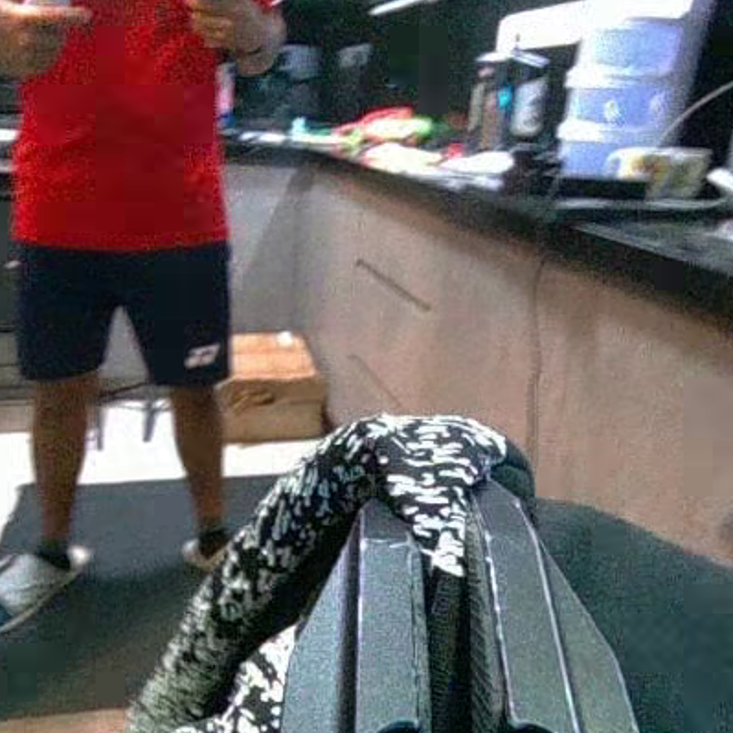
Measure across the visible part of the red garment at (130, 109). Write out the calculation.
Physical span ≈ 26.7 cm
Edges: (22, 109), (214, 109)
Span in the image = 214 - 22 = 192 px
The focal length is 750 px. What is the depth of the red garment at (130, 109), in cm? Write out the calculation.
Depth = focal length × physical span / span in the image = 750 × 26.7 / 192 = 104.3 cm
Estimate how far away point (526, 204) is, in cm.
99.4
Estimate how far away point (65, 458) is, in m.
1.239
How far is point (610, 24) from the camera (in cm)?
133.0
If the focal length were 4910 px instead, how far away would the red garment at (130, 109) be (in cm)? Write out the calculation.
Depth = focal length × physical span / span in the image = 4910 × 26.7 / 192 = 682.8 cm
